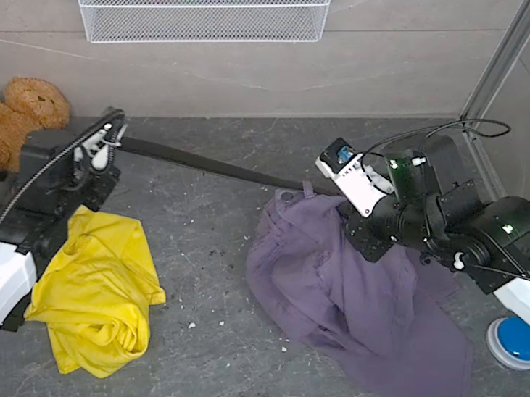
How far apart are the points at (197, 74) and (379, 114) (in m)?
0.446
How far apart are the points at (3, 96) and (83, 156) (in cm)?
53.0
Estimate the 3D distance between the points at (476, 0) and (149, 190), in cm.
75.2
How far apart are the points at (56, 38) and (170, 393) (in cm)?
71.8
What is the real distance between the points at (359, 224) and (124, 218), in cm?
53.4
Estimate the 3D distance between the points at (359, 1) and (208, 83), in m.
0.358
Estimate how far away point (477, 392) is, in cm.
84.6
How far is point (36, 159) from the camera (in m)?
0.585
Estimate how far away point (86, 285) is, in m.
0.884
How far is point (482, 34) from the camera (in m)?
1.099
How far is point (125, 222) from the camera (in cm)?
104.5
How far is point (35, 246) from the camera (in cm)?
55.9
